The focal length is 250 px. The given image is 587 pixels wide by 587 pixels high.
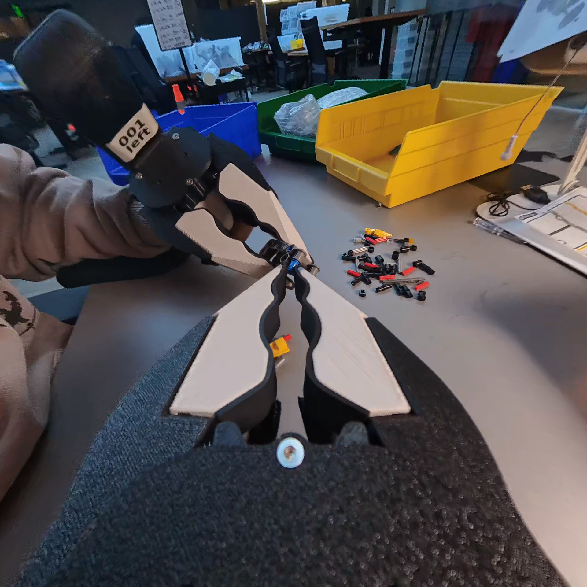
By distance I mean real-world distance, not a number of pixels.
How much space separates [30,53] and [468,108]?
2.007ft

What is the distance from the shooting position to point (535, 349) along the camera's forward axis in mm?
197

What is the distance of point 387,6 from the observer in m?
4.424

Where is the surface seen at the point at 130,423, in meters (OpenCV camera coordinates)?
(-0.040, 0.032, 0.060)

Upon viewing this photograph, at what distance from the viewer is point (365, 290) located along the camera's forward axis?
0.839 ft

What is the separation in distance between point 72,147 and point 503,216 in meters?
5.226

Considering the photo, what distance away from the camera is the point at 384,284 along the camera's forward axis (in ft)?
0.863

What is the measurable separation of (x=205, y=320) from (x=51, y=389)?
0.232m

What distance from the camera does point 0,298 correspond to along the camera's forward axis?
0.711ft

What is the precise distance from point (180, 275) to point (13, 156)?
0.214m

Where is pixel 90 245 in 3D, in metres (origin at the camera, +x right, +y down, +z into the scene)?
(-0.249, -0.059, 0.301)

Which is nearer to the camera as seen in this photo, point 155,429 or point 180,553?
point 180,553

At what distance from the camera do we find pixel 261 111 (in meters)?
0.563

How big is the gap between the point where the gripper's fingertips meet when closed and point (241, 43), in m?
7.051

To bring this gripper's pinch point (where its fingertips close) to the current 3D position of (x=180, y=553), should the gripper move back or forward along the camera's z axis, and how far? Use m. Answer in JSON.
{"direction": "back", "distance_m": 0.114}

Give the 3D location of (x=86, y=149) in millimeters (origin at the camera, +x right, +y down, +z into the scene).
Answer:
(-3113, -2173, 3712)

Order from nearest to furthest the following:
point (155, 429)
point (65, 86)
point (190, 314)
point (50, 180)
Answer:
point (155, 429) → point (65, 86) → point (190, 314) → point (50, 180)

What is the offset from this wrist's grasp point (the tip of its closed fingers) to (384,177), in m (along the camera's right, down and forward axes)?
(0.122, -0.142, 0.179)

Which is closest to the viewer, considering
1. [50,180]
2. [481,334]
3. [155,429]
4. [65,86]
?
[155,429]

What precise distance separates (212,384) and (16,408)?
209mm

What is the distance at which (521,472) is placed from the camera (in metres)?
0.146

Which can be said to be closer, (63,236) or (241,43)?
(63,236)

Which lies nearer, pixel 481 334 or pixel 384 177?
pixel 481 334

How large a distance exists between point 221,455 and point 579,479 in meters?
0.213

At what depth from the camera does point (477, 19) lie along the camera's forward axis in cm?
343.1

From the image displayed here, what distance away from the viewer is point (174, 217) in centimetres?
19.1

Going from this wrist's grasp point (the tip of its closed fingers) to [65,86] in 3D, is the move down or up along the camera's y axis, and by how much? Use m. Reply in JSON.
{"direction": "up", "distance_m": 0.087}
